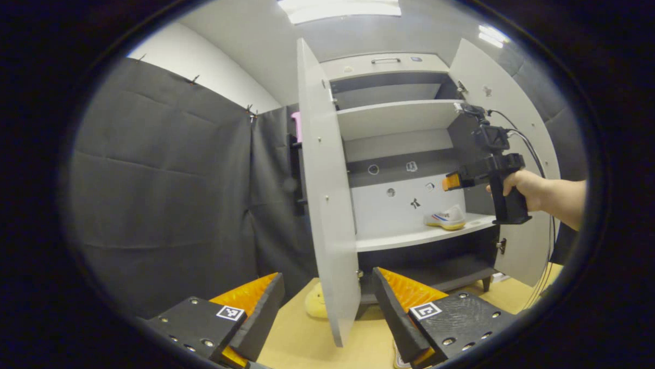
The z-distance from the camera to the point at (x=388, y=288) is 4.0 in.
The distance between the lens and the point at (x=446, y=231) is 16.6 in.
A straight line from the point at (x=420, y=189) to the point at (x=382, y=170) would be 7.9 in long.
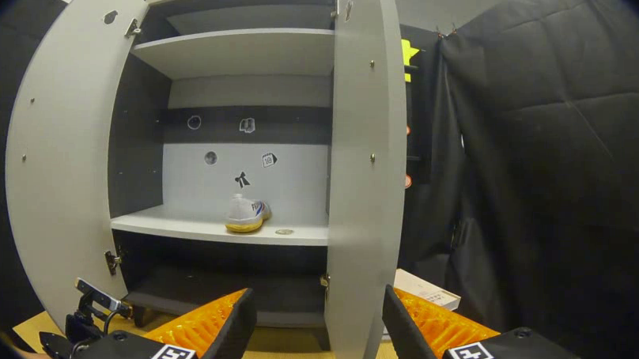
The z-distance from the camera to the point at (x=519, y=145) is 25.8 in.
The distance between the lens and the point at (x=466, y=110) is 37.3 in.
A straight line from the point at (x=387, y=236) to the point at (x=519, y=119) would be 32.5 in long.
